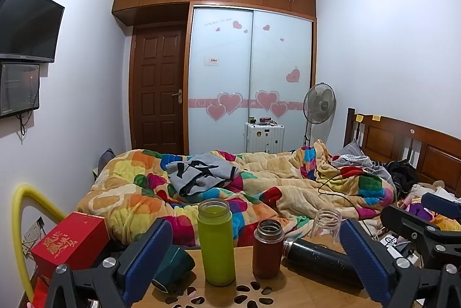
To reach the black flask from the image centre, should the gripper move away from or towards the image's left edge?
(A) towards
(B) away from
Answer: B
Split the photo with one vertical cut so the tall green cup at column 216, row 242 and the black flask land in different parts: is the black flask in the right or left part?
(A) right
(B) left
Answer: A
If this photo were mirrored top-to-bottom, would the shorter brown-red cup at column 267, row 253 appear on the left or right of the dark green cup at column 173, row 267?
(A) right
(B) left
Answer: A
